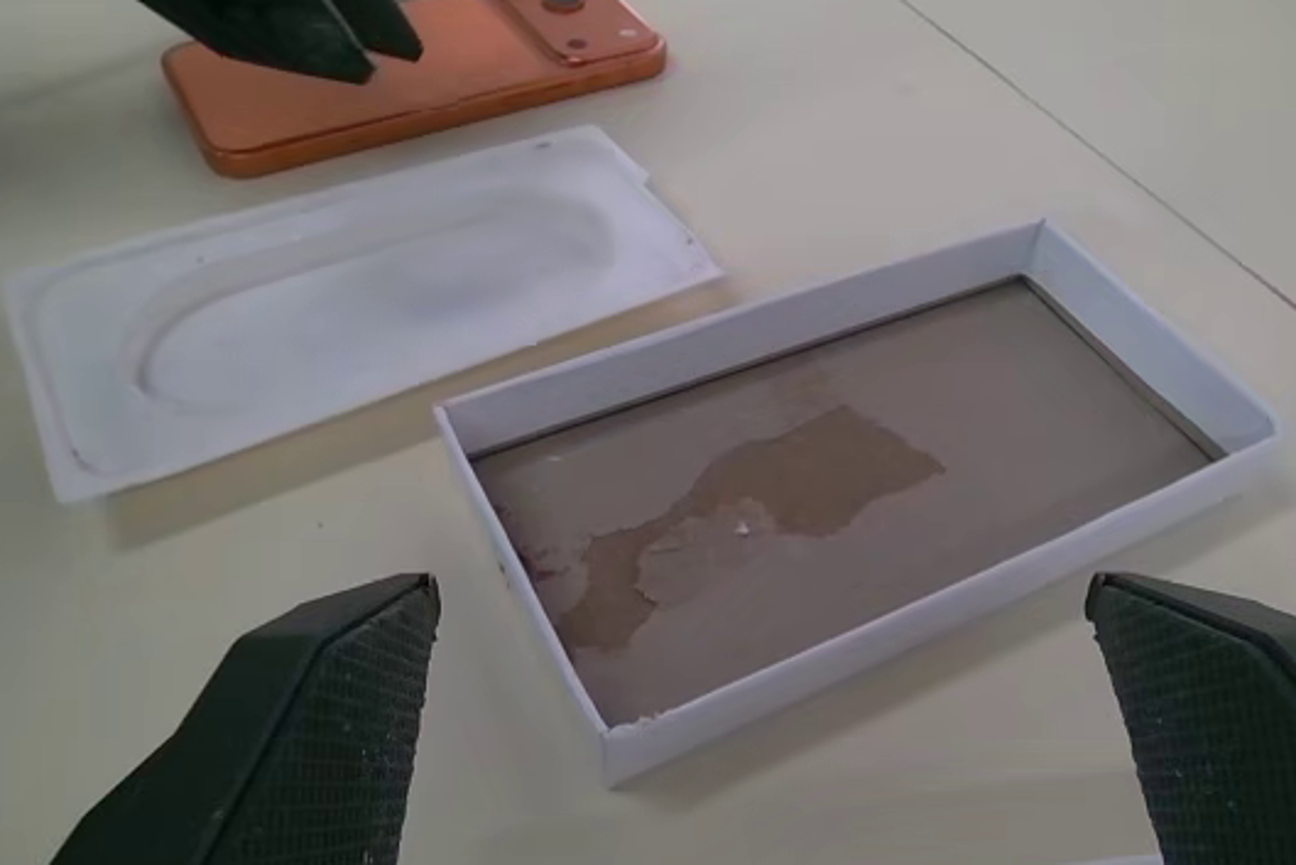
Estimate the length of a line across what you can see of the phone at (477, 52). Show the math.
True span ≈ 16.2 cm
Endpoints: (189, 117), (639, 17)
Apparent span = √((639 − 189)² + (117 − 17)²) = 461 px
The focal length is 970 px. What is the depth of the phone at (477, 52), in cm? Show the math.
Distance = focal length × true span ÷ apparent span = 970 × 16.2 ÷ 461 = 34.1 cm
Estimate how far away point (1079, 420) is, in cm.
25.2
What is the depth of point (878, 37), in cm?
39.0
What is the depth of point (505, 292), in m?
0.28
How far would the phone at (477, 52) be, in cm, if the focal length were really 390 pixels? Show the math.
Distance = focal length × true span ÷ apparent span = 390 × 16.2 ÷ 461 = 13.7 cm
